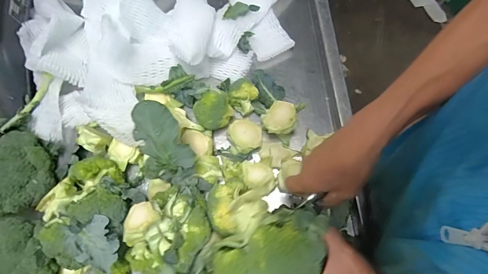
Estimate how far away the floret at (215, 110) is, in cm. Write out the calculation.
Edge pixels: (213, 89), (213, 130)
Physical span: about 6.5 cm
Span in pixels = 130 - 89 = 41 px
Focal length: about 320 px
Depth = focal length * physical span / span in pixels = 320 * 6.5 / 41 = 50.7 cm
